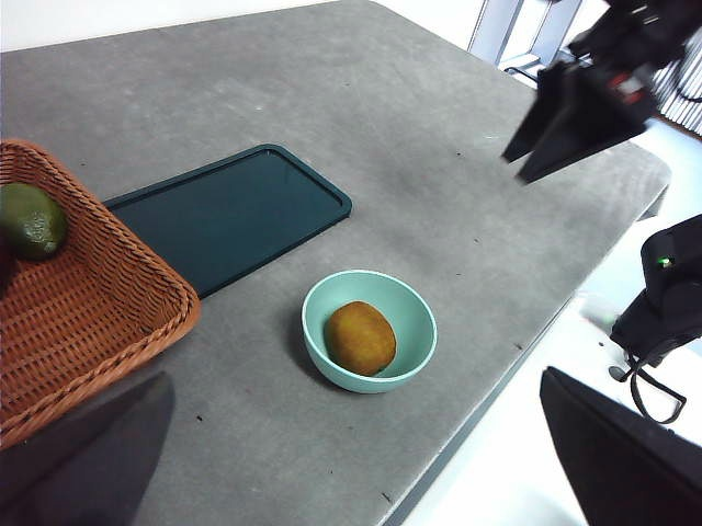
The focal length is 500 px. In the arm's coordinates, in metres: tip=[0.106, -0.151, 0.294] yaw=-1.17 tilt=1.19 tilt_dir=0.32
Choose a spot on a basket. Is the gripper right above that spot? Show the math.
Basket: pixel (89, 318)
Spot straight below the gripper: below the picture
Gap right in the picture ≈ -0.187 m
Gap up in the picture ≈ 0.214 m
Picture right, in the arm's axes = (cos(yaw), sin(yaw)) = (cos(-1.17), sin(-1.17)) = (0.390, -0.921)
Picture up, in the arm's axes = (-sin(yaw), cos(yaw)) = (0.921, 0.390)
Move = gap right × picture right + gap up × picture up = -0.187 × (0.390, -0.921) + 0.214 × (0.921, 0.390) = (0.124, 0.256) m
New position = tip + move = (0.106, -0.151) + (0.124, 0.256) = (0.230, 0.105) m
Distance to move = √(0.124² + 0.256²) = 0.284 m
Lined up (within 0.02 m)? 0.284 ≥ 0.02, so no
